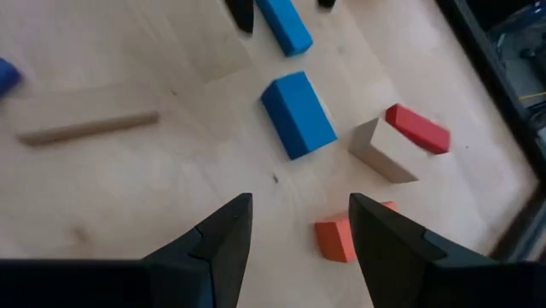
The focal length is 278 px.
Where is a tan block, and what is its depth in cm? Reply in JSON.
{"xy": [384, 152], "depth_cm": 23.4}
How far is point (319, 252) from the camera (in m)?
0.22
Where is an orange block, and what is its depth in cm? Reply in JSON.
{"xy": [340, 239], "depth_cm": 19.8}
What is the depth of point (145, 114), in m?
0.18
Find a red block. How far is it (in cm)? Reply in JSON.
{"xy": [417, 129], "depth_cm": 27.6}
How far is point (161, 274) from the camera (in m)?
0.04
